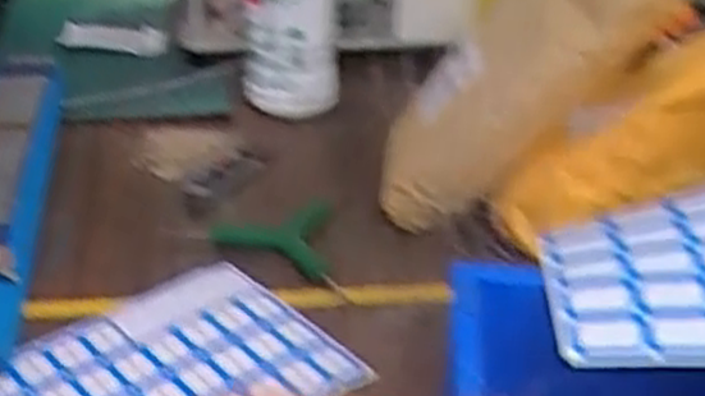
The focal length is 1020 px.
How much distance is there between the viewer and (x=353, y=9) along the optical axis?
90.6cm

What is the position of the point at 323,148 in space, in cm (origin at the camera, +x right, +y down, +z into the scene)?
(-2.1, -3.5, 71.7)

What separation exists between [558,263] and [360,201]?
208 millimetres

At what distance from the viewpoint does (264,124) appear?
75.7 centimetres

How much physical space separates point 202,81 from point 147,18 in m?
0.117

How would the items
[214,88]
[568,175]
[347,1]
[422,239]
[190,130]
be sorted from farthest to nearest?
[347,1] → [214,88] → [190,130] → [422,239] → [568,175]

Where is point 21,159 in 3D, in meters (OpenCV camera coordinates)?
(-0.208, -0.024, 0.630)

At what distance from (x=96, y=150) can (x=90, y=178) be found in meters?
0.036

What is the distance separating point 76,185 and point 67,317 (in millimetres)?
160

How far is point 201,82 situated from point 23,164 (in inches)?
8.97

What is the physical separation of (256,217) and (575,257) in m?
0.231

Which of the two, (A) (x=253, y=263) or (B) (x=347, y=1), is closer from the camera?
(A) (x=253, y=263)

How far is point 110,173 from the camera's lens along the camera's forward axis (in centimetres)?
67.2

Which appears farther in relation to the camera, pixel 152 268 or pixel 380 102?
pixel 380 102

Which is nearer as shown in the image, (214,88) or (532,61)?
(532,61)

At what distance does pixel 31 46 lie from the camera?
2.691 feet

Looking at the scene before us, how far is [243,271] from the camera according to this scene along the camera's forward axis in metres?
0.573

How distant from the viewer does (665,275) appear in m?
0.431

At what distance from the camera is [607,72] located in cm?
59.0

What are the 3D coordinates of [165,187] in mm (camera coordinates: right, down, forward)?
(-119, -7, 646)

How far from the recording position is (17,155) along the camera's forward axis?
0.636m

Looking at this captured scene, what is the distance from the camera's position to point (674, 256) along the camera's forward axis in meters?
0.440

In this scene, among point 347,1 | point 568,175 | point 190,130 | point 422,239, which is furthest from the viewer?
point 347,1
